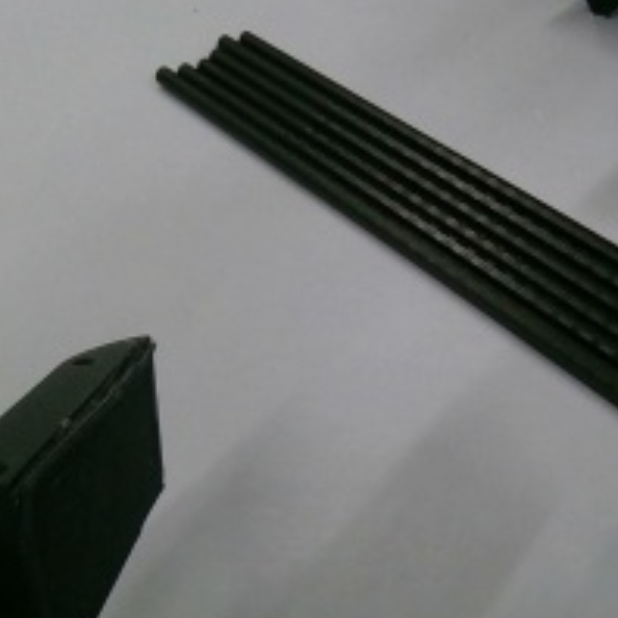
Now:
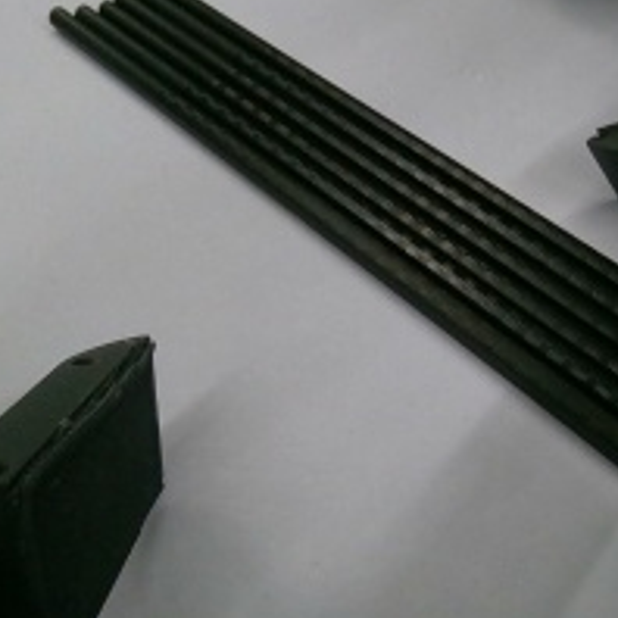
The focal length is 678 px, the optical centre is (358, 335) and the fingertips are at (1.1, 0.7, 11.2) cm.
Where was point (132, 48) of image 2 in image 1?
[230, 100]
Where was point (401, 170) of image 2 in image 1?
[476, 201]
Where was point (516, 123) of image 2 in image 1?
[573, 153]
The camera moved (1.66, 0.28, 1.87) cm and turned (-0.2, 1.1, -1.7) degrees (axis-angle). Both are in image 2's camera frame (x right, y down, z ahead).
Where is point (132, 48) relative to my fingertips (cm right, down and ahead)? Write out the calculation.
Match in image 1: (230, 100)
Lens distortion: small
With the camera's turn undone = (230, 100) rotated by (0.2, -1.1, 1.7) degrees = (223, 93)
Disparity in x = 223 - 132 = 91 px
Pixels from centre = 223 - 358 = -135 px
Depth = (focal length * move right - pixels from centre * move ahead) / disparity = (678 * 1.66 - (-135) * 1.87) / 91 = (1125.48 - (-252.45)) / 91 = 1377.93 / 91 = 15.1 cm
Right of the camera = (x - centre x) * depth / focal length = (132 - 358) * 15.1 / 678 = -5.0 cm
Down from the camera = (y - centre y) * depth / focal length = (48 - 335) * 15.1 / 678 = -6.4 cm
From the fingertips = (right, down, depth) - fingertips = (-5.0, -6.4, 15.1) - (1.1, 0.7, 11.2) = (-6.1, -7.1, 3.9) cm
Between the fingers? no
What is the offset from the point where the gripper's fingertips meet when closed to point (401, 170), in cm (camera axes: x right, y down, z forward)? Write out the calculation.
Match in image 1: (476, 201)
Lens distortion: small
With the camera's turn undone = (476, 201) rotated by (0.2, -1.1, 1.7) degrees = (467, 202)
Disparity in x = 467 - 401 = 66 px
Pixels from centre = 467 - 358 = 109 px
Depth = (focal length * move right - pixels from centre * move ahead) / disparity = (678 * 1.66 - 109 * 1.87) / 66 = (1125.48 - 203.83) / 66 = 921.65 / 66 = 14.0 cm
Right of the camera = (x - centre x) * depth / focal length = (401 - 358) * 14.0 / 678 = 0.9 cm
Down from the camera = (y - centre y) * depth / focal length = (170 - 335) * 14.0 / 678 = -3.4 cm
From the fingertips = (right, down, depth) - fingertips = (0.9, -3.4, 14.0) - (1.1, 0.7, 11.2) = (-0.2, -4.1, 2.8) cm
Between the fingers? no
